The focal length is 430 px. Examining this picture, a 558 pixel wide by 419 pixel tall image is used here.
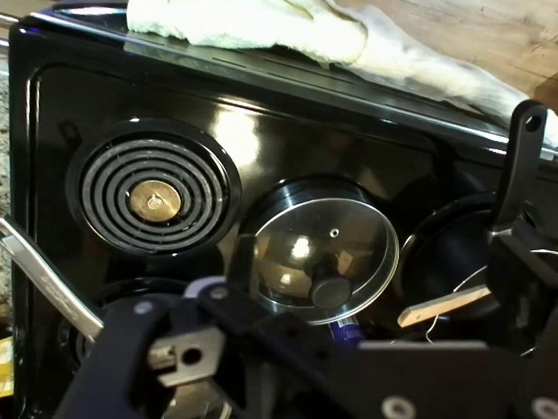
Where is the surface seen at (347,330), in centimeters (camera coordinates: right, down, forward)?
(9.6, 17.0, 59.4)

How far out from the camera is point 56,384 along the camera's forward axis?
2.025ft

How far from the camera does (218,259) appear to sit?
1.828 ft

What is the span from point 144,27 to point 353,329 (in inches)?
18.00

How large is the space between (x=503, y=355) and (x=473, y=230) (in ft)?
1.57

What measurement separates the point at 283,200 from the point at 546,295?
1.258ft

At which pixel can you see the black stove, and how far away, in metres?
[293,139], 0.484 metres

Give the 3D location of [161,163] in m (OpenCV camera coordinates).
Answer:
(-0.123, -0.049, 0.454)

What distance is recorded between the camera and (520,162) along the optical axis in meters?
0.41

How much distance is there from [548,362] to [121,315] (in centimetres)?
9.1

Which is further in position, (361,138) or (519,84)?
(519,84)

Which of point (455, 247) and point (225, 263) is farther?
point (225, 263)

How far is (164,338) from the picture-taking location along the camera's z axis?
4.07 inches

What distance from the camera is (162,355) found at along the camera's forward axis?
103 mm

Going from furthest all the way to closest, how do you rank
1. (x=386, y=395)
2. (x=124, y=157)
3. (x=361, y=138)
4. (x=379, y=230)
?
(x=379, y=230), (x=361, y=138), (x=124, y=157), (x=386, y=395)

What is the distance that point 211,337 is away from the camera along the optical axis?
0.372ft

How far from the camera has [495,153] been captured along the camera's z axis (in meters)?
0.53

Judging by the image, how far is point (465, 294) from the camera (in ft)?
1.50

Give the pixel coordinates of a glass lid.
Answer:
[293,274]
